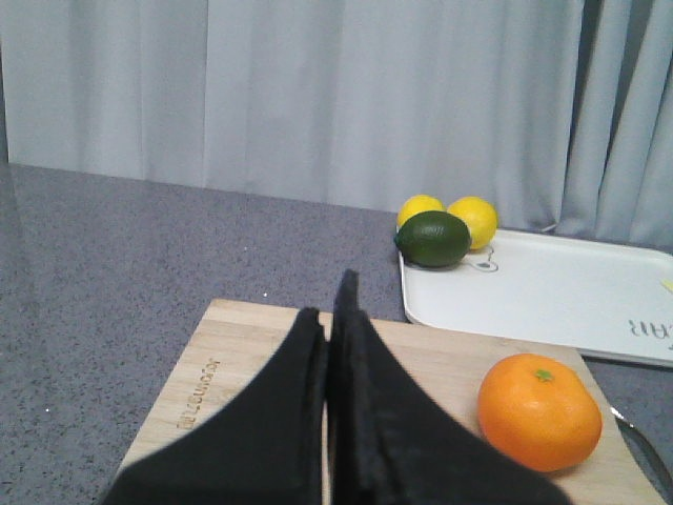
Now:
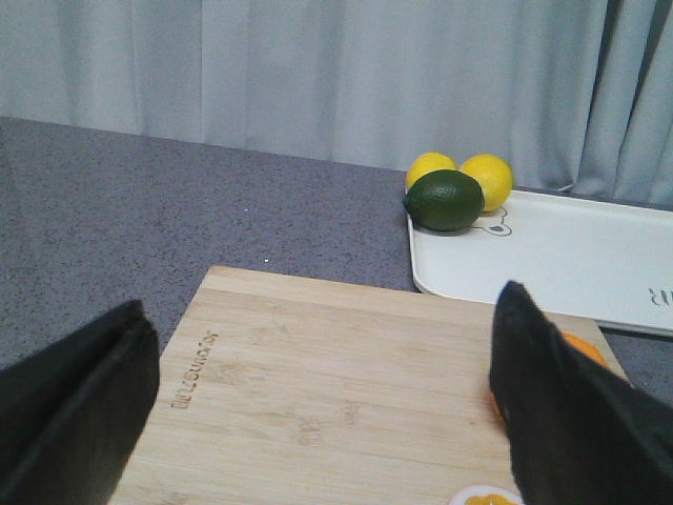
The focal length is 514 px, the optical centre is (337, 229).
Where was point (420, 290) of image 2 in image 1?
[410, 322]
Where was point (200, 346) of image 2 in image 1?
[203, 372]
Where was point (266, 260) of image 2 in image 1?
[265, 294]
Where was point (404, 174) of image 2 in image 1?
[395, 215]
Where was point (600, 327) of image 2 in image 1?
[583, 356]
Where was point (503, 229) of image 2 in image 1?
[490, 266]
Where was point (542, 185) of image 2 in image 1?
[526, 225]
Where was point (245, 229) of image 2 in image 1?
[245, 266]
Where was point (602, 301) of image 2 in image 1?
[583, 332]
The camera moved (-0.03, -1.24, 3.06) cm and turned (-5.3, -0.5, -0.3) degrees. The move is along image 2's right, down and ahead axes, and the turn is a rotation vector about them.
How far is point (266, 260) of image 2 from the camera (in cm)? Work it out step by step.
In image 1: (265, 294)
Lens distortion: small
Without the rotation = (265, 294) rotated by (5.3, 0.5, 0.3) degrees = (270, 246)
Shift in y = 246 - 260 = -14 px
Pixels from centre = 246 - 229 = 17 px
Depth = (focal length * move down - pixels from centre * move ahead) / shift = (514 * (-1.24) - 17 * 3.06) / (-14) = (-637.36 - 52.02) / (-14) = -689.38 / (-14) = 49.2 cm
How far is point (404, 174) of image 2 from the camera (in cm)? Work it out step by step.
In image 1: (395, 215)
Lens distortion: small
Without the rotation = (395, 215) rotated by (5.3, 0.5, 0.3) degrees = (400, 167)
Shift in y = 167 - 174 = -7 px, too small to triangulate
Estimated depth ~ 73.0 cm
